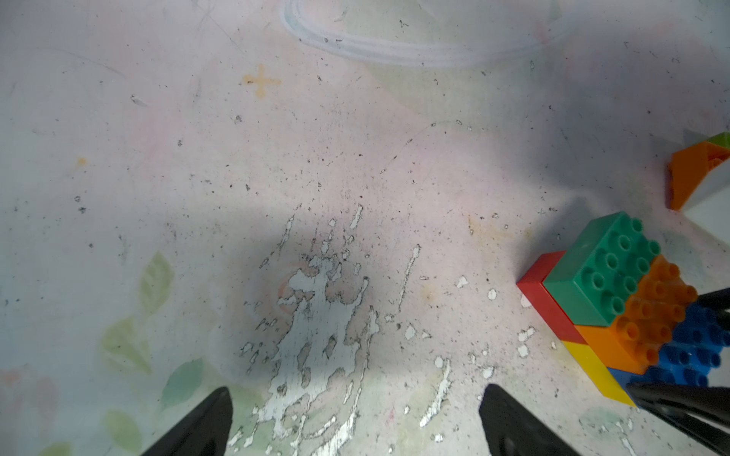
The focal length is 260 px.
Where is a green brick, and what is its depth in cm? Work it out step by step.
Location: (594, 277)
Opposite edges: (568, 316), (641, 222)
Apparent size = sqrt((641 - 568)^2 + (316 - 222)^2) = 119 px
Actual size: about 6.7 cm
Distance = focal length * actual size / apparent size = 260 * 6.7 / 119 = 14.6 cm
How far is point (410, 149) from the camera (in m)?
0.18
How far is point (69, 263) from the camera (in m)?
0.14
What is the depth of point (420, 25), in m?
0.20
